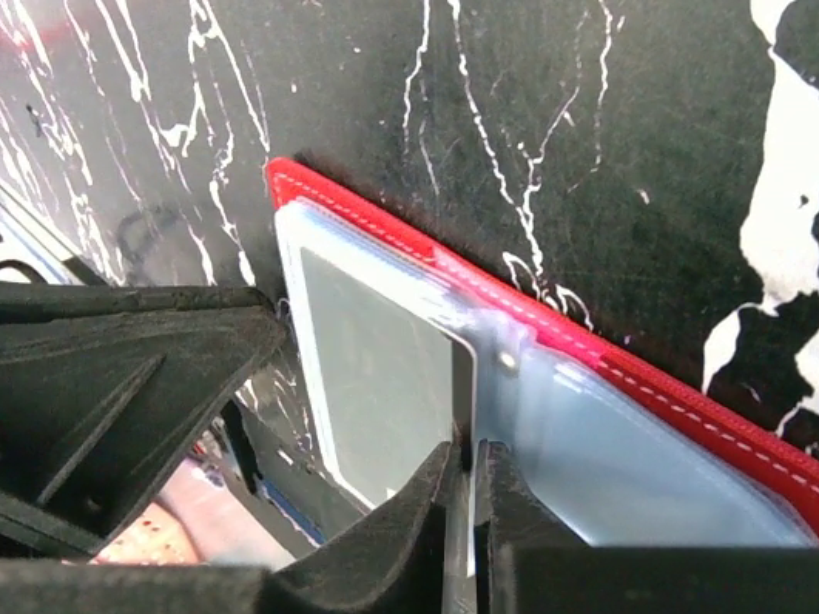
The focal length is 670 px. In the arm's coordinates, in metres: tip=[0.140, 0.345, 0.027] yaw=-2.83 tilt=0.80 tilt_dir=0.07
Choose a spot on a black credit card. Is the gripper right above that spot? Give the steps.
Black credit card: at (387, 372)
Where the gripper would land: (470, 452)
Gap right in the picture ≈ -0.027 m
Gap up in the picture ≈ 0.008 m
Picture right, in the arm's axes = (cos(yaw), sin(yaw)) = (cos(-2.83), sin(-2.83)) = (-0.952, -0.307)
Picture up, in the arm's axes = (-sin(yaw), cos(yaw)) = (0.307, -0.952)
Move = gap right * picture right + gap up * picture up = -0.027 * (-0.952, -0.307) + 0.008 * (0.307, -0.952) = (0.028, 0.001) m
Target = tip + move = (0.140, 0.345) + (0.028, 0.001) = (0.168, 0.346) m
Distance to move = sqrt(0.028^2 + 0.001^2) = 0.028 m
Lined up (within 0.02 m)? 0.028 >= 0.02, so no
